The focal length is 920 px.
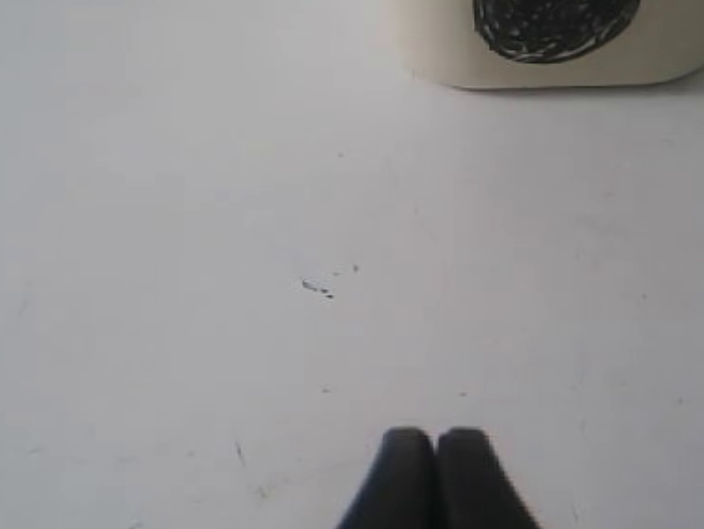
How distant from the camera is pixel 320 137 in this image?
38.9cm

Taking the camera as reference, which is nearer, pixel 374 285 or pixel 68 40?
pixel 374 285

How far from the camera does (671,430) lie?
0.868 feet

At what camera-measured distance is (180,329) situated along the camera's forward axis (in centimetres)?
31.3

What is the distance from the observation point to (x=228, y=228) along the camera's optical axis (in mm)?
350

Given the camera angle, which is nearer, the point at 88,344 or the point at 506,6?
the point at 88,344

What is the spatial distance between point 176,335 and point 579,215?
15.2cm

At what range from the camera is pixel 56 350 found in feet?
1.022

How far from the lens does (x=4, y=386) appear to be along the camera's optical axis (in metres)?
0.302

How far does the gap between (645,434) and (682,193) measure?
0.382 ft

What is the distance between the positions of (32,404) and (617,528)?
0.586 feet

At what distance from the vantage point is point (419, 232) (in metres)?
0.339

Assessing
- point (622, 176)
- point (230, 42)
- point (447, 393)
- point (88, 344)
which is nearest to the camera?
point (447, 393)

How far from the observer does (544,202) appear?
1.133ft

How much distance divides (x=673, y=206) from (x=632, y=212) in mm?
16

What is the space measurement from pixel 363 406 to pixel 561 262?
0.301 ft

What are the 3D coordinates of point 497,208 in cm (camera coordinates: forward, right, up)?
(34.5, 5.5, 2.1)

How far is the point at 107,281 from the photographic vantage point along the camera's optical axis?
0.334 meters

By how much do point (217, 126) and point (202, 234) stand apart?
0.071 m

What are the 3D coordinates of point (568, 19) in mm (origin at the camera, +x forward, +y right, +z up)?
(360, 86, 98)

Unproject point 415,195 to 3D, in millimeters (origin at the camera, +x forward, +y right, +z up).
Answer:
(355, 25, 27)

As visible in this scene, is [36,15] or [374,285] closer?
[374,285]

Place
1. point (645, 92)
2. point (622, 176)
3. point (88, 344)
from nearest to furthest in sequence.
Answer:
point (88, 344)
point (622, 176)
point (645, 92)
